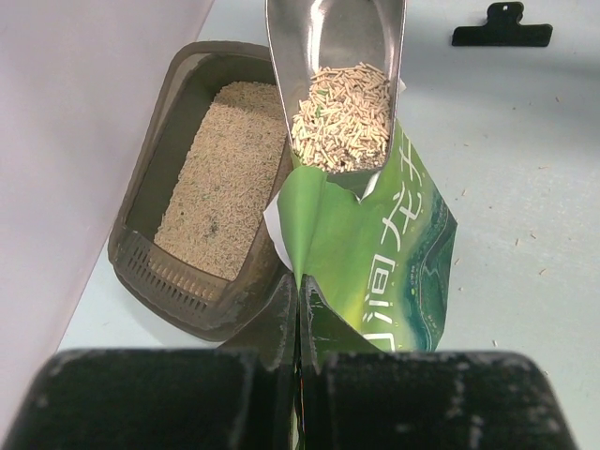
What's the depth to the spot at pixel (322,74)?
21.0cm
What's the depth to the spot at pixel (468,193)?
40.2cm
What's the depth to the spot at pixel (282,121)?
51.4cm
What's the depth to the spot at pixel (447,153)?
41.9cm
